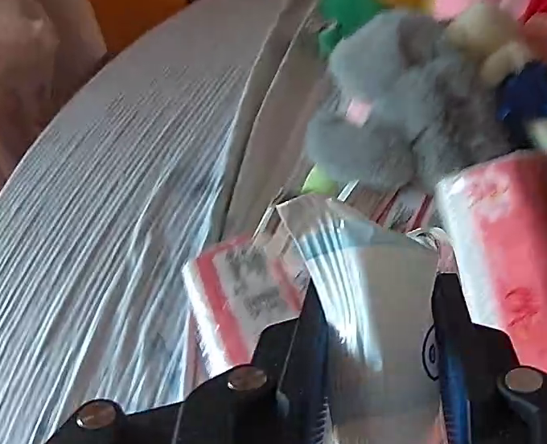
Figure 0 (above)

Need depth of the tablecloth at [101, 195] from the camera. 45.6 cm
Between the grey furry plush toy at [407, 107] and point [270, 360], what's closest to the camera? Point [270, 360]
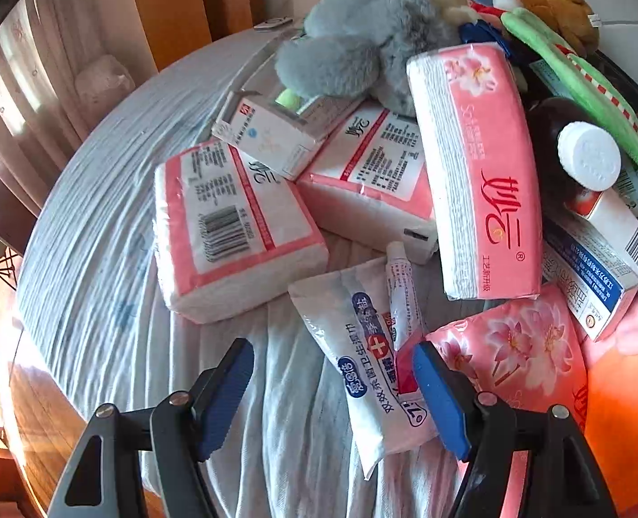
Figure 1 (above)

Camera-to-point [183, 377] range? 13.9 cm
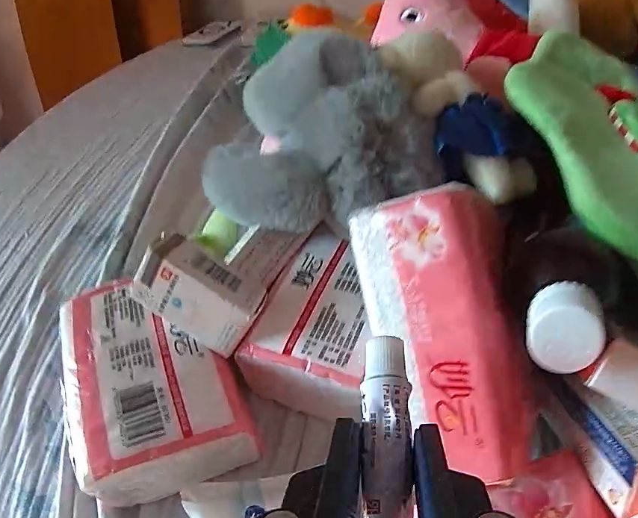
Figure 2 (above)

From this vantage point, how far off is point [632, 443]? 13.3 cm
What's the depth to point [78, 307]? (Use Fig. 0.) 37.8 cm
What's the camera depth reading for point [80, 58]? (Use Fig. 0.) 116.9 cm
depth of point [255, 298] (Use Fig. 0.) 28.8 cm
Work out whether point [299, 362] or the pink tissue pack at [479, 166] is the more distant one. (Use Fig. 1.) Point [299, 362]
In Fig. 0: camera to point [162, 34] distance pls 64.4 cm
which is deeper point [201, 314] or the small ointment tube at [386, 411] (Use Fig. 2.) Point [201, 314]
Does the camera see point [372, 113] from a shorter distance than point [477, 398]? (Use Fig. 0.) No
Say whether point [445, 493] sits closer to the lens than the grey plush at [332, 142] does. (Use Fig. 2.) Yes
